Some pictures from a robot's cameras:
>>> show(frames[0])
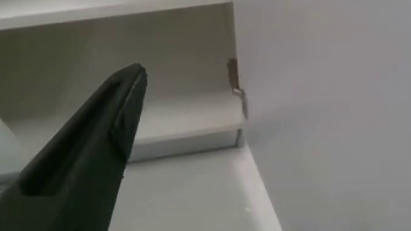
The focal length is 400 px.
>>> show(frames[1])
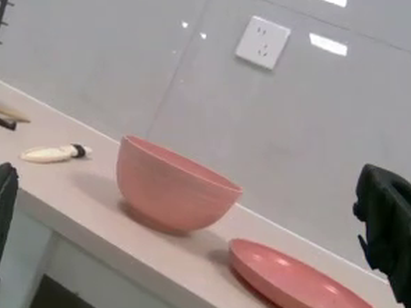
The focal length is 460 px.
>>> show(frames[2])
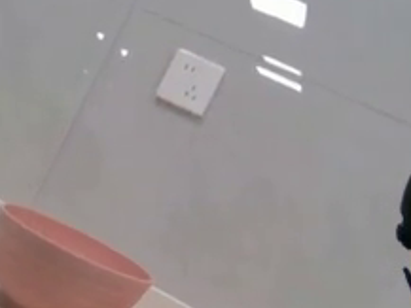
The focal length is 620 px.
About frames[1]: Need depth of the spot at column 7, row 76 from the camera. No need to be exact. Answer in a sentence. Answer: The spot at column 7, row 76 lies at roughly 1.11 m from the camera.
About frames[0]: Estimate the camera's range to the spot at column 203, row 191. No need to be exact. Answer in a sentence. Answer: The spot at column 203, row 191 has a depth from the camera of 0.75 m.
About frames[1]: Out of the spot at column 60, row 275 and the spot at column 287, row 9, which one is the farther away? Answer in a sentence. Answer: Out of the spot at column 60, row 275 and the spot at column 287, row 9, the one further from the camera is the spot at column 287, row 9.
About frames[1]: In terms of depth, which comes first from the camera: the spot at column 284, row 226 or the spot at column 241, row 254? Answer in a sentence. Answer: Of the two, the spot at column 284, row 226 and the spot at column 241, row 254, the one nearest the camera is the spot at column 241, row 254.
